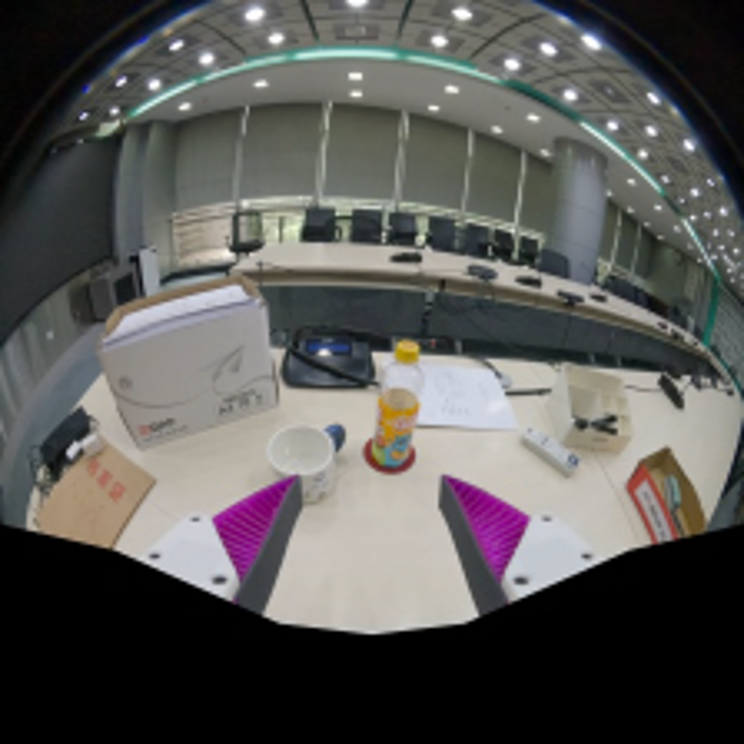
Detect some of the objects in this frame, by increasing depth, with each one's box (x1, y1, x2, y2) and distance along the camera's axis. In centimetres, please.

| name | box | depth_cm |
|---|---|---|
| white cardboard box | [100, 276, 279, 448] | 38.7 |
| orange juice bottle | [372, 339, 425, 468] | 39.2 |
| white mug | [266, 425, 345, 505] | 43.6 |
| white remote control | [521, 428, 581, 475] | 48.2 |
| beige open box | [548, 365, 631, 452] | 53.3 |
| white paper sheet | [418, 362, 518, 432] | 62.0 |
| black office chair | [535, 249, 571, 279] | 285.6 |
| black office chair | [349, 209, 382, 242] | 396.9 |
| black office chair | [229, 209, 266, 256] | 403.5 |
| black office chair | [302, 206, 339, 242] | 404.3 |
| black office chair | [385, 213, 418, 246] | 459.5 |
| black office chair | [425, 216, 455, 252] | 463.5 |
| black office chair | [462, 223, 492, 259] | 482.2 |
| black office chair | [492, 229, 518, 262] | 513.4 |
| black office chair | [518, 236, 538, 266] | 531.3 |

